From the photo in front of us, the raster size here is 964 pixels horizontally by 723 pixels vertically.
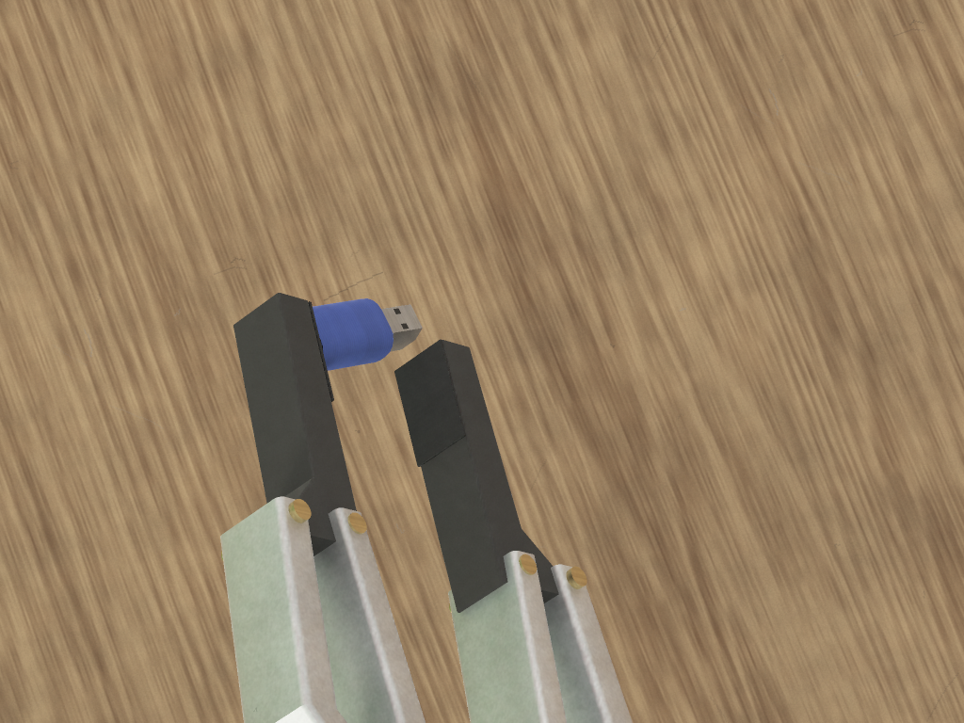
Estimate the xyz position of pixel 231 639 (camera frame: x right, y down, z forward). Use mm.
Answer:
(-126, 140, 2187)

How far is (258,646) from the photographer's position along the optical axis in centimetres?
82.1

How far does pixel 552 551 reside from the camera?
7.226 feet

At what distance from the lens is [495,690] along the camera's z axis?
0.87 m

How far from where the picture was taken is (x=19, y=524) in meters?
2.21

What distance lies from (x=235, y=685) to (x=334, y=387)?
165 mm

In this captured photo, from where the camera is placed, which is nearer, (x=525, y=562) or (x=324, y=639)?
(x=324, y=639)

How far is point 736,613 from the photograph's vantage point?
2.19 m

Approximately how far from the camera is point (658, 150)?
2.27 meters

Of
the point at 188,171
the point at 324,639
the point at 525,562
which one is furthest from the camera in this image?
the point at 188,171

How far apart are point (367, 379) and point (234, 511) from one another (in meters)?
0.10

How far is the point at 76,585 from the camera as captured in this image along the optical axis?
7.205 feet

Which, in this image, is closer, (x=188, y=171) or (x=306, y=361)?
(x=306, y=361)

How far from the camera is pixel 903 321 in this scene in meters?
2.24

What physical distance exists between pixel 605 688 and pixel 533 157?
1.41 metres

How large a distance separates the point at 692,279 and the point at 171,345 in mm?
271

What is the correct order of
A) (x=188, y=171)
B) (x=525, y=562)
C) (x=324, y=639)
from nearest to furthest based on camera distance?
(x=324, y=639) < (x=525, y=562) < (x=188, y=171)

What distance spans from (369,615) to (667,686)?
1.36m

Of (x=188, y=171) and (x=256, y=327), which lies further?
(x=188, y=171)

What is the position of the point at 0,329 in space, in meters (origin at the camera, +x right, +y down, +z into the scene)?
(-0.248, -0.017, 2.240)

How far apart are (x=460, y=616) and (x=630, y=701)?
1.30 metres

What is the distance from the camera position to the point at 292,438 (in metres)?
0.85

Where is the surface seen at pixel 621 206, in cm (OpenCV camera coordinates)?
(7.3, -8.1, 226.2)
